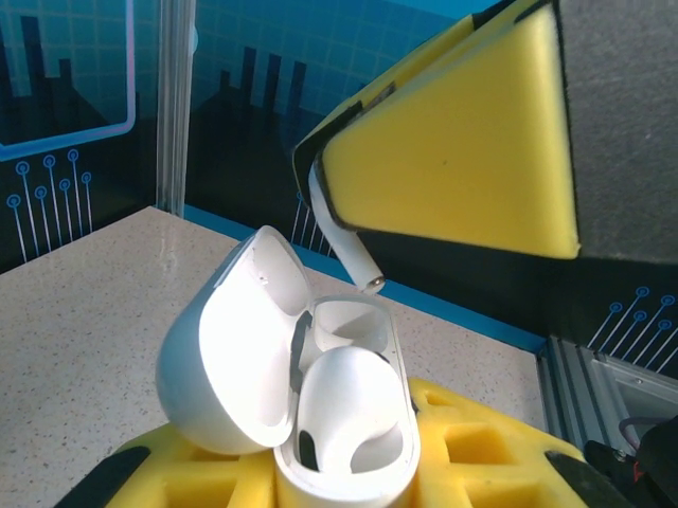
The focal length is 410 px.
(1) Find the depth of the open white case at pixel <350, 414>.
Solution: About 2.2 inches.
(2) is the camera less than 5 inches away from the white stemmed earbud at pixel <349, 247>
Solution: Yes.
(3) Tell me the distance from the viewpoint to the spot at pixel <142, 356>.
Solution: About 18.2 inches.
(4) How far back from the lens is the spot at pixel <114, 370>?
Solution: About 17.2 inches.
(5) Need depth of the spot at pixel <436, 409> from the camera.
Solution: About 2.9 inches.
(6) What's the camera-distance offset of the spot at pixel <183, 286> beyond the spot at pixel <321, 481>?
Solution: About 20.8 inches.
